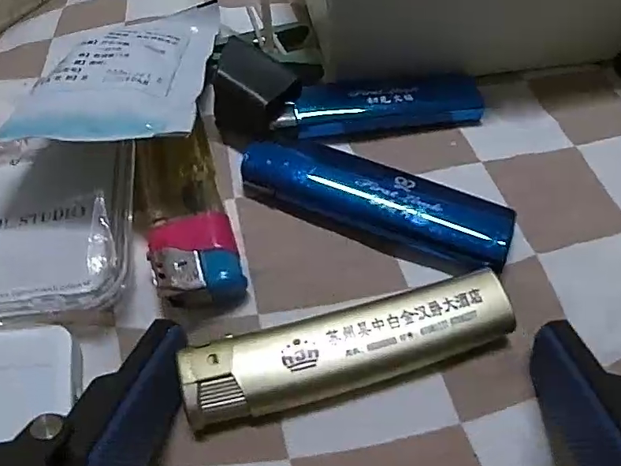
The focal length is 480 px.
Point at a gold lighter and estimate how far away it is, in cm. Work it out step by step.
Position in the image: (329, 355)
Endpoints: (336, 311), (356, 388)
Size in pixels = sqrt((356 - 336)^2 + (388 - 311)^2) = 80 px
True size: about 1.8 cm
Depth = focal length * true size / size in pixels = 480 * 1.8 / 80 = 10.8 cm
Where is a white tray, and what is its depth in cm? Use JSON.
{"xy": [451, 20], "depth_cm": 15.5}
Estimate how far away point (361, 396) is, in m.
0.11
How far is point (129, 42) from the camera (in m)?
0.15
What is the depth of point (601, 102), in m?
0.18
